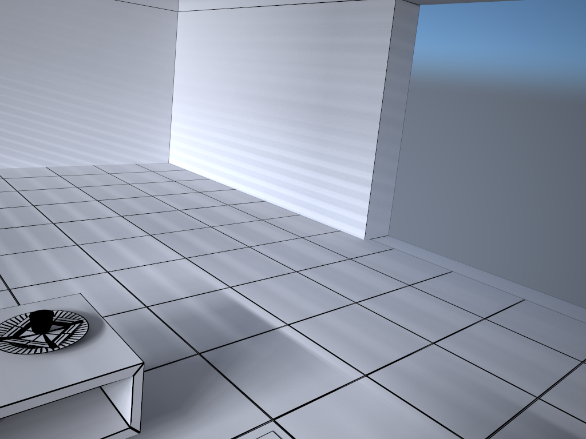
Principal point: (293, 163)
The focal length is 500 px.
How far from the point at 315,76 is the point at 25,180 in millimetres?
3454

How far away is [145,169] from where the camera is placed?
6.97 meters

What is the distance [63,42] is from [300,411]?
569 cm

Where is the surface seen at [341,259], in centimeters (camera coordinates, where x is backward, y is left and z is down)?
(-418, -40, 80)

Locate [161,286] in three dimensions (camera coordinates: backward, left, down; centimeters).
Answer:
(-333, 87, 81)

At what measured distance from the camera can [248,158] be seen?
241 inches

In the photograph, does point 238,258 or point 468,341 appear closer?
point 468,341

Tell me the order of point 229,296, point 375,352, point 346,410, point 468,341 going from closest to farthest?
point 346,410 < point 375,352 < point 468,341 < point 229,296

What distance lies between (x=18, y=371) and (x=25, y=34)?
5436 mm

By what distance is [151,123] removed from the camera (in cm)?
733

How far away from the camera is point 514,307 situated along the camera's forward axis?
357cm

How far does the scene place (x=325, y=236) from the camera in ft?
15.6

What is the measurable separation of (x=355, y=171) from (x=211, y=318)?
2320mm

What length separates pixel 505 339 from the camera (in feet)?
10.1

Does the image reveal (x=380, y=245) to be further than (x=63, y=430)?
Yes

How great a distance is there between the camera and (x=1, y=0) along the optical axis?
5.82 meters

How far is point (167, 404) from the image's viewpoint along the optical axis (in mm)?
2167

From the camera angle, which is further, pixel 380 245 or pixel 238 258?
pixel 380 245

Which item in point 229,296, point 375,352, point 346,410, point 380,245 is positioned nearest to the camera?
point 346,410

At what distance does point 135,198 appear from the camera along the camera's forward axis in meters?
5.44

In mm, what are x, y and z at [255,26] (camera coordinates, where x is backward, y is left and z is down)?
(-5928, 441, -1617)

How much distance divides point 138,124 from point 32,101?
1421 millimetres

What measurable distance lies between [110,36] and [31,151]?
71.0 inches
